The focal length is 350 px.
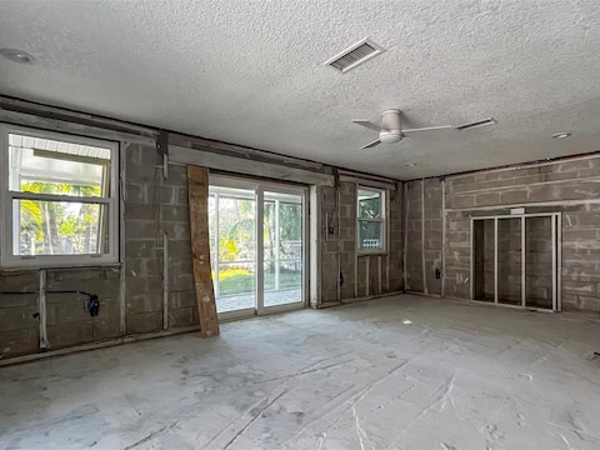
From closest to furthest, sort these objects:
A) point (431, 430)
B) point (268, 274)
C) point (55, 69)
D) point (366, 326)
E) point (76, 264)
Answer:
point (431, 430), point (55, 69), point (76, 264), point (366, 326), point (268, 274)

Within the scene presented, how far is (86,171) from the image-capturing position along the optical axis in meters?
3.79

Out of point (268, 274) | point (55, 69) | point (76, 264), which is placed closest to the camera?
point (55, 69)

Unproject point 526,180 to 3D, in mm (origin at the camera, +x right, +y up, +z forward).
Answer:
(3866, 755, 5873)

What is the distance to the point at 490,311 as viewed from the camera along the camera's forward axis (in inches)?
221

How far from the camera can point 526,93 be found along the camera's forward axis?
3.06 m

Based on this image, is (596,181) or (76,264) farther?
(596,181)

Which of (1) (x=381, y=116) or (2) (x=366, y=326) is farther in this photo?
(2) (x=366, y=326)

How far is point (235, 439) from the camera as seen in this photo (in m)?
2.05

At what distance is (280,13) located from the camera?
198 cm

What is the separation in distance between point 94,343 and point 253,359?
5.74 ft

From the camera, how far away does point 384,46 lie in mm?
2316

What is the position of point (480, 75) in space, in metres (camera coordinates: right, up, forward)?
(1.43, 1.18, 2.73)

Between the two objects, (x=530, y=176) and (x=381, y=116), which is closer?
(x=381, y=116)

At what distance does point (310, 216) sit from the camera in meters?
5.95

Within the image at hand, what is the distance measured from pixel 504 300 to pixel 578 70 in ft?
16.2

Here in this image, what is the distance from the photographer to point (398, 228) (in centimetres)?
751

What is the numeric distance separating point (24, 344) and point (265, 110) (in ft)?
10.7

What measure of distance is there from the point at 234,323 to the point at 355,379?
2.33 meters

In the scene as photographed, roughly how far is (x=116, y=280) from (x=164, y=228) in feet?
2.59

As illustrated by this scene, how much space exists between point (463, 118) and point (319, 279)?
3.34 metres

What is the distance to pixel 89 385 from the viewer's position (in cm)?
277

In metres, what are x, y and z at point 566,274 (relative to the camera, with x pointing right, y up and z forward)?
(4.27, -0.79, 5.51)
